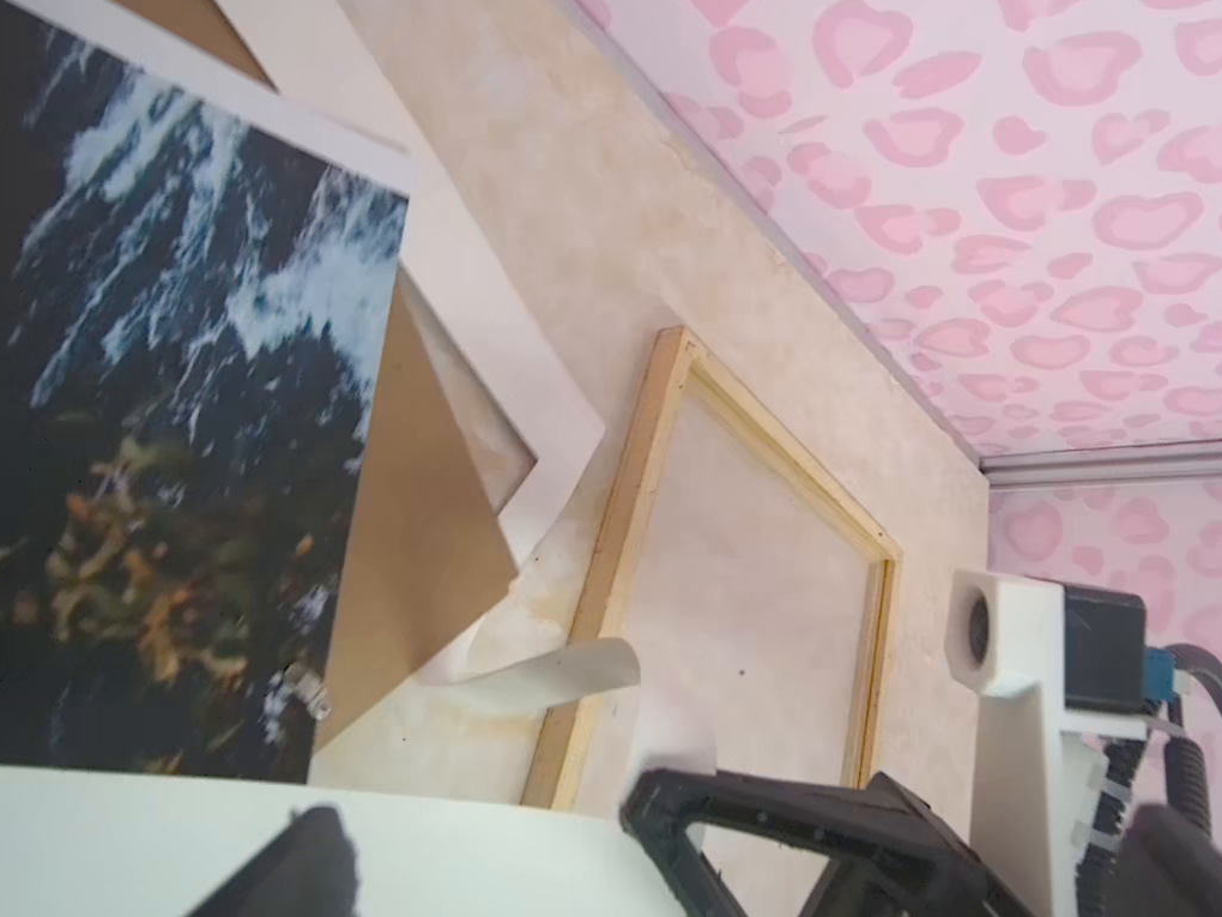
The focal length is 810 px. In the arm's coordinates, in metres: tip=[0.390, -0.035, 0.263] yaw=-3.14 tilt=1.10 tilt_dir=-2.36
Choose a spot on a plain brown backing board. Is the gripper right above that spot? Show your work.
Plain brown backing board: pixel (424, 573)
Going straight down, the gripper lands at: (7, 689)
Error right in the image ≈ 0.137 m
Error up in the image ≈ 0.032 m
Image right, in the arm's axes = (cos(yaw), sin(yaw)) = (cos(-3.14), sin(-3.14)) = (-1.000, -0.002)
Image up, in the arm's axes = (-sin(yaw), cos(yaw)) = (0.002, -1.000)
Move = error right × image right + error up × image up = 0.137 × (-1.000, -0.002) + 0.032 × (0.002, -1.000) = (-0.137, -0.032) m
New position = tip + move = (0.390, -0.035) + (-0.137, -0.032) = (0.253, -0.067) m
Length of the move = √((-0.137)² + (-0.032)²) = 0.141 m
Lined up (within 0.02 m)? 0.141 ≥ 0.02, so no
